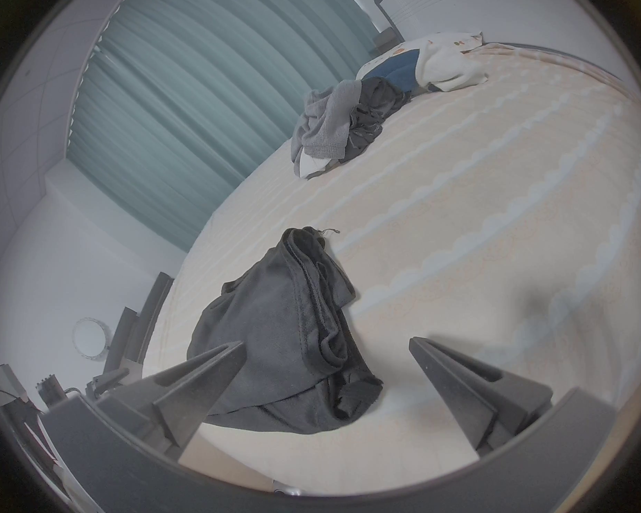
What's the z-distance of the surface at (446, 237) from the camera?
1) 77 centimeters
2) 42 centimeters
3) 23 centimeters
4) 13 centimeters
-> 4
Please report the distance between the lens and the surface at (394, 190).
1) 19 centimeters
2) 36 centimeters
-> 1
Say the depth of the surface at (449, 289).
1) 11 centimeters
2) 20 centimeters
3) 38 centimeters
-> 1
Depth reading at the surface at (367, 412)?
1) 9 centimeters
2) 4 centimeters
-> 1
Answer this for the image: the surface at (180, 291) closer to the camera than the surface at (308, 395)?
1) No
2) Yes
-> 1
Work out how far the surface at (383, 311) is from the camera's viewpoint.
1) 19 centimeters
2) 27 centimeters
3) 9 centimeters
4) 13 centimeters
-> 4
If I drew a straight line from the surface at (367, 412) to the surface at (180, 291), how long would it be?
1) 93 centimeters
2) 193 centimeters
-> 1
